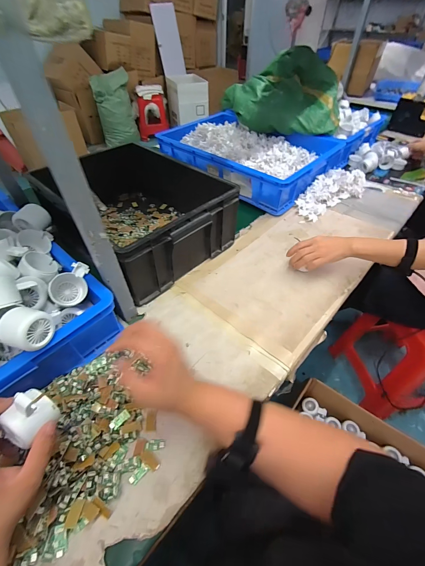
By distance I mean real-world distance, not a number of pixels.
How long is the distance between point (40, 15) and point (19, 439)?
455mm

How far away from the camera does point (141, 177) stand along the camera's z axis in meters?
0.914

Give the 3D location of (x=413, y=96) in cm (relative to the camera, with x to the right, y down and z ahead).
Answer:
(100.3, -93.4, 133.1)

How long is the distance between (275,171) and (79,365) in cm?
83.8

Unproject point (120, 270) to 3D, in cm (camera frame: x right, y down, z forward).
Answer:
(-16.6, -2.3, 47.8)

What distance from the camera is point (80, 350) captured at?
1.618 ft

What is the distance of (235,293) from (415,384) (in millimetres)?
716

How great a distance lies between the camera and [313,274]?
2.234 feet

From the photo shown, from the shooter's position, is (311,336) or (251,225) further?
(251,225)

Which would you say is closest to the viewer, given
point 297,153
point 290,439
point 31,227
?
point 290,439

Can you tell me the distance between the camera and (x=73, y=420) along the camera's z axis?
42.3 centimetres

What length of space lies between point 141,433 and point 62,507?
0.127 m

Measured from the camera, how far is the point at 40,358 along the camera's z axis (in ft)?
1.342

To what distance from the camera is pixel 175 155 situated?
3.321ft

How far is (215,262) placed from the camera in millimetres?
705

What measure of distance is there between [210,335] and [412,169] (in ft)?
3.986

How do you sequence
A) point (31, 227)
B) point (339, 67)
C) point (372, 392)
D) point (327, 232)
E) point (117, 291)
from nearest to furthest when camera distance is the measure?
point (117, 291) < point (31, 227) < point (327, 232) < point (372, 392) < point (339, 67)

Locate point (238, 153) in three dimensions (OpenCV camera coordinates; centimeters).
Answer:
(9.5, -47.3, 97.1)

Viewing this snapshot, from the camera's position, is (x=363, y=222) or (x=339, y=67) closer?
(x=363, y=222)

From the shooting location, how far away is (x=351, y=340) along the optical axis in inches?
44.99

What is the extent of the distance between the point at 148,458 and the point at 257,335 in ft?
0.948

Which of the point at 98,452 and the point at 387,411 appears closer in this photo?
the point at 98,452

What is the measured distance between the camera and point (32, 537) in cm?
33.6
